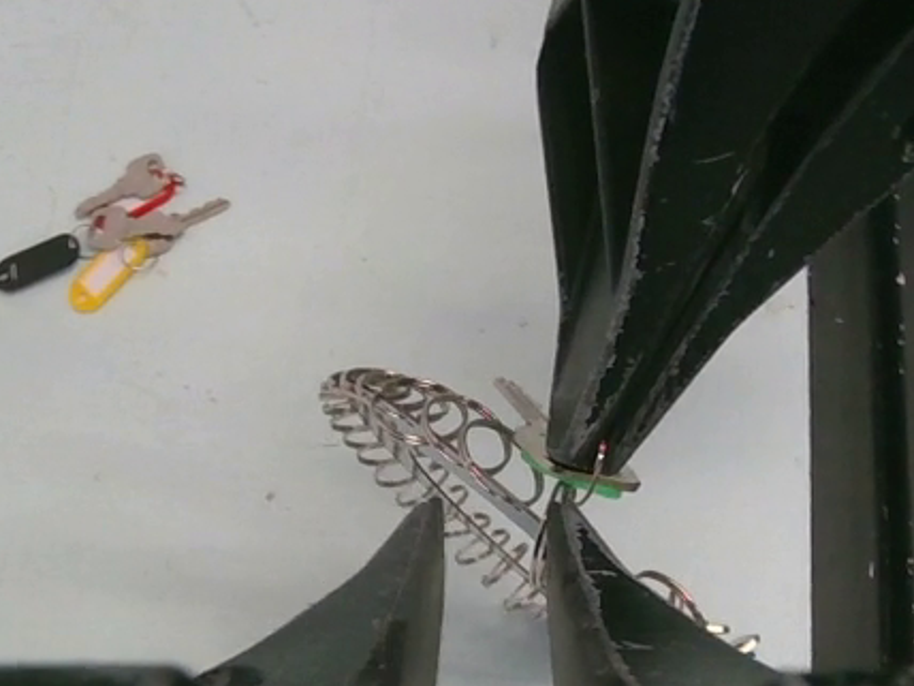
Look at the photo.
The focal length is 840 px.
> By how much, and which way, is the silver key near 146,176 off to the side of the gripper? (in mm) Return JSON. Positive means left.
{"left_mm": 185}
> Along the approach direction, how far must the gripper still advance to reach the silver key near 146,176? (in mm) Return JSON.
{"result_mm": 296}
